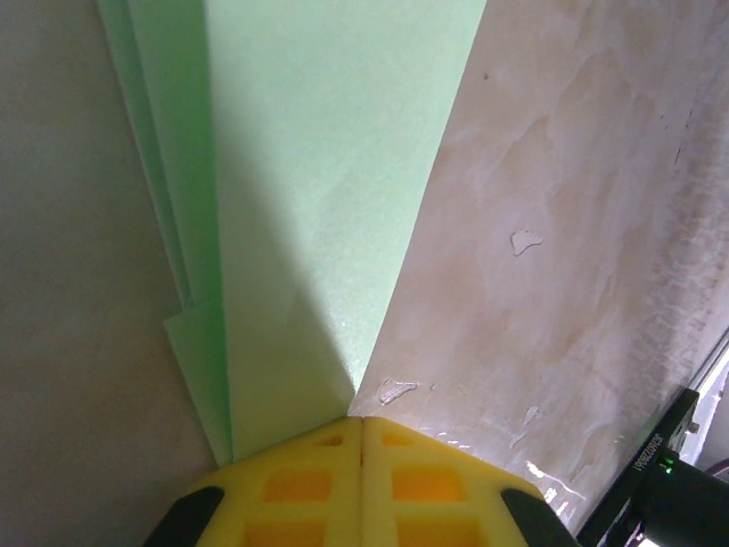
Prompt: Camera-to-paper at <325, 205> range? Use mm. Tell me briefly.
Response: 71 mm.

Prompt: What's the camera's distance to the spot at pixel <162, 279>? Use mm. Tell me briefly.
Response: Estimated at 58 mm.

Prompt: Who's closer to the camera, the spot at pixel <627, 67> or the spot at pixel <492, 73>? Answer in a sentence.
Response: It's the spot at pixel <492, 73>.

